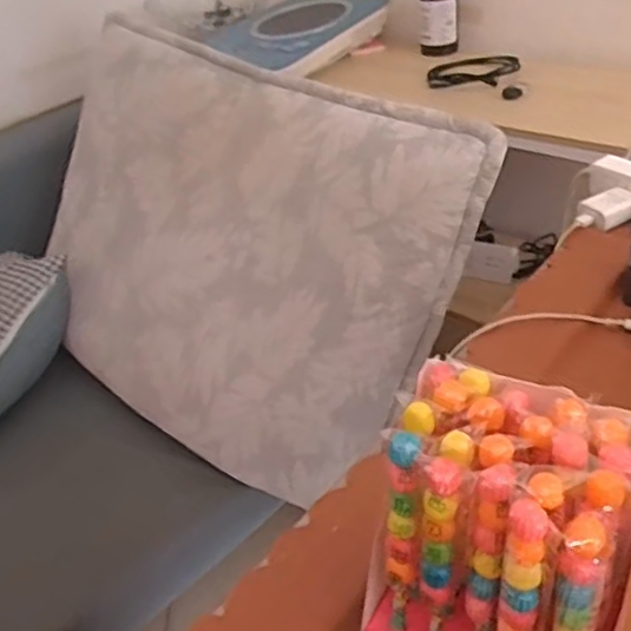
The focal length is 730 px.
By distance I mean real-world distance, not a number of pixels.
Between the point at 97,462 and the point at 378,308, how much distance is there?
539 millimetres

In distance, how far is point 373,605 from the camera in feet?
1.440

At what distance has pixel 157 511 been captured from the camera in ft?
3.812

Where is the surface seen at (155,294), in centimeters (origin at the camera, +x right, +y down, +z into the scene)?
(-26.8, -3.6, 121.5)

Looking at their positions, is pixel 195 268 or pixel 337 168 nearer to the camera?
pixel 337 168

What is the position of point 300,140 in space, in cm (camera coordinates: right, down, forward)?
(-2.3, -26.0, 108.2)

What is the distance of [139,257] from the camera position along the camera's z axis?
1.214m

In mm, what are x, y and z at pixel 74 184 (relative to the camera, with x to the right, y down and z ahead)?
(-446, -243, 1344)

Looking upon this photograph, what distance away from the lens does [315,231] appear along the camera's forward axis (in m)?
1.036

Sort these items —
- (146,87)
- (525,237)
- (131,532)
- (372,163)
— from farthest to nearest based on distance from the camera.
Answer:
(525,237) > (146,87) > (131,532) > (372,163)

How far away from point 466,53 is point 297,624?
1.217 m

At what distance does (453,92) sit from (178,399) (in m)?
0.670

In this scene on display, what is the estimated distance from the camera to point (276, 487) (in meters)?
1.121

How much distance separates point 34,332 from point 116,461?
283 millimetres

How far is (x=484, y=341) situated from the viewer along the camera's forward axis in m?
0.710

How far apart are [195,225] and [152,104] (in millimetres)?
269

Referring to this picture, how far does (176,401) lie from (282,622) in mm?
659

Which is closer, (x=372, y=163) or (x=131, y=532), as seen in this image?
(x=372, y=163)

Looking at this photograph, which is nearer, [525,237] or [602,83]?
[602,83]

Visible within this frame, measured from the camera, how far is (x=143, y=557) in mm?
1139

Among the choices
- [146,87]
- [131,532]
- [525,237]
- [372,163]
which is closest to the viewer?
[372,163]

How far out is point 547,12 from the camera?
1348 mm

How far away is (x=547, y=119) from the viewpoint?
1.128 meters
